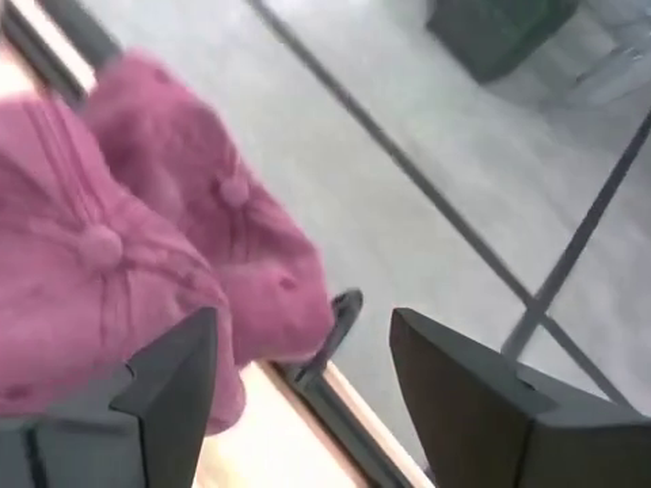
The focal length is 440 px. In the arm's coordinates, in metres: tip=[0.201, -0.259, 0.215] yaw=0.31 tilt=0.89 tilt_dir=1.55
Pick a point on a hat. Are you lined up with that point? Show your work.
Hat: pixel (27, 275)
Going straight down, the gripper lands at: (148, 413)
Error right in the picture ≈ -0.074 m
Error up in the picture ≈ 0.029 m
Picture right, in the arm's axes = (cos(yaw), sin(yaw)) = (cos(0.31), sin(0.31)) = (0.952, 0.305)
Picture up, in the arm's axes = (-sin(yaw), cos(yaw)) = (-0.305, 0.952)
Move = error right × picture right + error up × picture up = -0.074 × (0.952, 0.305) + 0.029 × (-0.305, 0.952) = (-0.079, 0.005) m
Target = tip + move = (0.201, -0.259) + (-0.079, 0.005) = (0.122, -0.254) m
Distance to move = √((-0.079)² + 0.005²) = 0.079 m
Lined up (within 0.02 m)? 0.079 ≥ 0.02, so no
